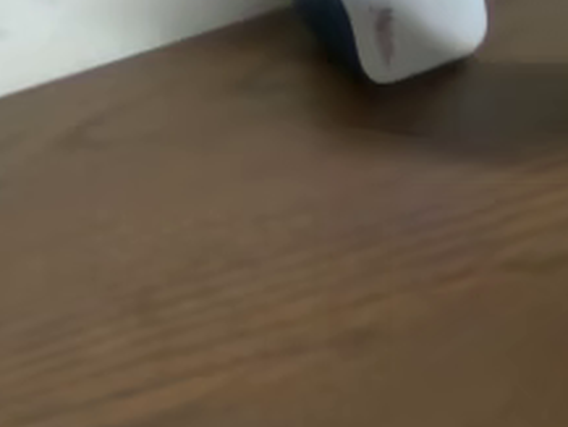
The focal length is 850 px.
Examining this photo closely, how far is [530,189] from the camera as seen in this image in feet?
1.316

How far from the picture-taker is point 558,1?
1.837ft

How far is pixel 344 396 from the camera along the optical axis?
317 mm

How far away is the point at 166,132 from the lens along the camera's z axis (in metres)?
0.497

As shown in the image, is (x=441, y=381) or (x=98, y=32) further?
(x=98, y=32)

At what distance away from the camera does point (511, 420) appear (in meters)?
0.298

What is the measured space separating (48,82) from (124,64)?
54mm

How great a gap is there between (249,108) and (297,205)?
0.354 ft

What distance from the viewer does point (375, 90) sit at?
501mm

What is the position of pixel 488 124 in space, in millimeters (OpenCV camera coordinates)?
(108, -47, 453)

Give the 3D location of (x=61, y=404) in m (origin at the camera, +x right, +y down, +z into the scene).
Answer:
(-0.087, 0.074, 0.332)

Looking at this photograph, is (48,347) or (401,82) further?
(401,82)

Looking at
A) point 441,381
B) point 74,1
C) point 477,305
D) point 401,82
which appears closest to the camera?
point 441,381

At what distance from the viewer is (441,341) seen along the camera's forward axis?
1.089 ft

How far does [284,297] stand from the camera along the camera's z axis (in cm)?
36.6

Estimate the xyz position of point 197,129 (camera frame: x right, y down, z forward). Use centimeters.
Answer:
(-5.1, -4.9, 49.4)

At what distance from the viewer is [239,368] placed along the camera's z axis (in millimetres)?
336

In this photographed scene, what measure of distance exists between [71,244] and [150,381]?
0.110 metres

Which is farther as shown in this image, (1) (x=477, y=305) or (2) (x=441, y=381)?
(1) (x=477, y=305)

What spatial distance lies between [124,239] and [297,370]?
128 millimetres

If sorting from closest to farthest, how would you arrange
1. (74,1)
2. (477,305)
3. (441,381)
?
(441,381), (477,305), (74,1)

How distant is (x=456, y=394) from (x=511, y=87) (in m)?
0.227

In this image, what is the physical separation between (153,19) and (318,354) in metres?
0.333
